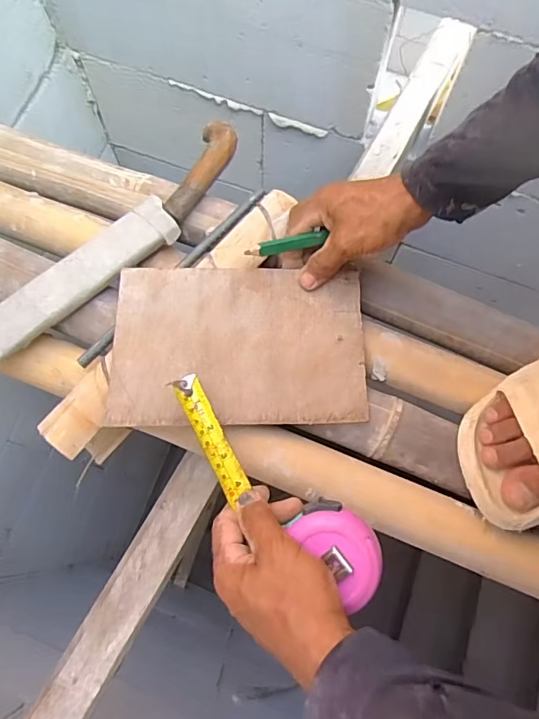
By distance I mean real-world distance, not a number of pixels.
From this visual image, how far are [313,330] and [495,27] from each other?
383mm

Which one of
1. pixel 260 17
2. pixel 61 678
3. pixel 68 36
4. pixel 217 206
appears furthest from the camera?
pixel 68 36

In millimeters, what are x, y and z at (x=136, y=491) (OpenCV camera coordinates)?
(-467, 465, 1716)

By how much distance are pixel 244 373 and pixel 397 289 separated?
0.610 feet

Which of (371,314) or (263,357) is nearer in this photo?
(263,357)

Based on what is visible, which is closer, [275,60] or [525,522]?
[525,522]

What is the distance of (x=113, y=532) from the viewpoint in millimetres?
1663

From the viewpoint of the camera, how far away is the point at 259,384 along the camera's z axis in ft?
1.51

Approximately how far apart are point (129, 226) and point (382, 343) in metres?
0.28

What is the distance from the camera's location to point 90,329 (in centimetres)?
49.2

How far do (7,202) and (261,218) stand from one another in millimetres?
284

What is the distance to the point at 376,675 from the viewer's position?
0.838ft

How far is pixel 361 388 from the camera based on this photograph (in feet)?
1.55

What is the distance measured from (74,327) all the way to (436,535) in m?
0.40

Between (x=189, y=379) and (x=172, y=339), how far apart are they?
71 mm

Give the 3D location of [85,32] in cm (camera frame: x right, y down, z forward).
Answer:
(-28.1, -50.0, 74.6)

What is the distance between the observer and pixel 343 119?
70.9cm

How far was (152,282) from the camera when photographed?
0.47m

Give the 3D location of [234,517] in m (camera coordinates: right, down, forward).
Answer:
(-0.027, 0.122, 0.378)

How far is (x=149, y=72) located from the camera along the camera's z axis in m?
0.77

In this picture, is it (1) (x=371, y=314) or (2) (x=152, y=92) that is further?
(2) (x=152, y=92)

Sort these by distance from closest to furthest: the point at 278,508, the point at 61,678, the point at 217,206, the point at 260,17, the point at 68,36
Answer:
the point at 278,508 < the point at 61,678 < the point at 217,206 < the point at 260,17 < the point at 68,36

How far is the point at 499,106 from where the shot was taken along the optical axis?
352 millimetres
